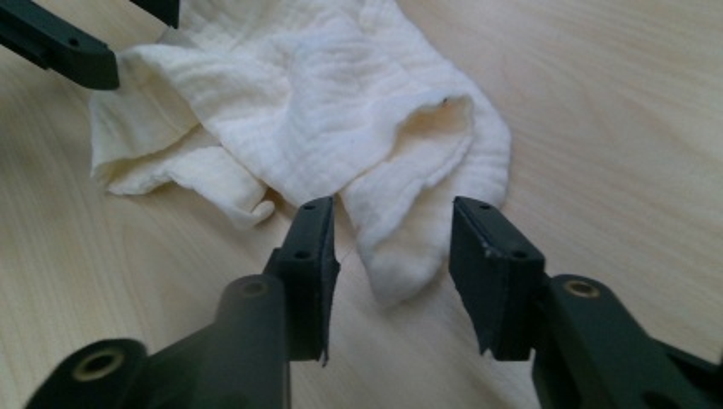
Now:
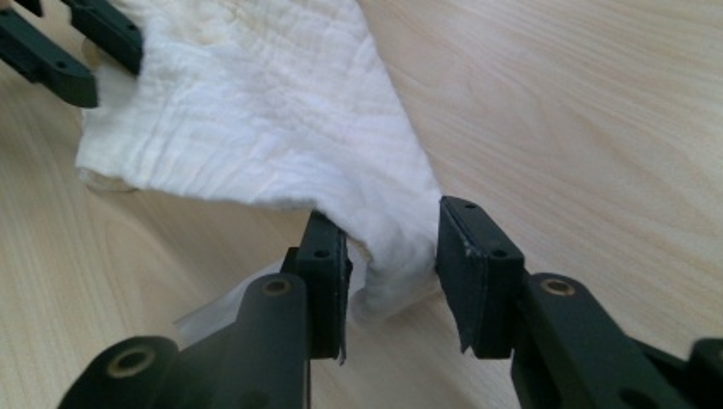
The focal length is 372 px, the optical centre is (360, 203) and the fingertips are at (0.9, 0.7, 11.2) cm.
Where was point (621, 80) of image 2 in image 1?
[675, 61]
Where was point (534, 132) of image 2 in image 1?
[580, 120]
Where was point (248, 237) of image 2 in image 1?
[272, 241]
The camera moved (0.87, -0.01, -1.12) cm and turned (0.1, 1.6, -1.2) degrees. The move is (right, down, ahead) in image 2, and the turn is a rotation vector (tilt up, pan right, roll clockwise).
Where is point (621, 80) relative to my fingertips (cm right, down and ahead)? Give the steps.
Same point in image 1: (675, 61)
Lens distortion: small
With the camera's turn undone = (675, 61) rotated by (-0.1, -1.6, 1.2) degrees = (660, 71)
Disparity in x = 660 - 621 = 39 px
Pixels from centre = 660 - 360 = 300 px
Depth = (focal length * move right - pixels from centre * move ahead) / disparity = (372 * 0.87 - 300 * (-1.12)) / 39 = (323.64 - (-336)) / 39 = 659.64 / 39 = 16.9 cm
Right of the camera ~ 12.0 cm
Down from the camera ~ -5.7 cm
From the fingertips = (right, down, depth) - fingertips = (12.0, -5.7, 16.9) - (0.9, 0.7, 11.2) = (11.1, -6.4, 5.7) cm
If I closed now, would that point be between the fingertips? no
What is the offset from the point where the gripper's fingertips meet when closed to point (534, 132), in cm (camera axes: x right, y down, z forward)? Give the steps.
Same point in image 1: (580, 120)
Lens distortion: small
With the camera's turn undone = (580, 120) rotated by (-0.1, -1.6, 1.2) degrees = (568, 126)
Disparity in x = 568 - 534 = 34 px
Pixels from centre = 568 - 360 = 208 px
Depth = (focal length * move right - pixels from centre * move ahead) / disparity = (372 * 0.87 - 208 * (-1.12)) / 34 = (323.64 - (-232.96)) / 34 = 556.6 / 34 = 16.4 cm
Right of the camera = (x - centre x) * depth / focal length = (534 - 360) * 16.4 / 372 = 7.7 cm
Down from the camera = (y - centre y) * depth / focal length = (132 - 203) * 16.4 / 372 = -3.1 cm
From the fingertips = (right, down, depth) - fingertips = (7.7, -3.1, 16.4) - (0.9, 0.7, 11.2) = (6.8, -3.8, 5.2) cm
If I closed now, would that point be between the fingertips? no
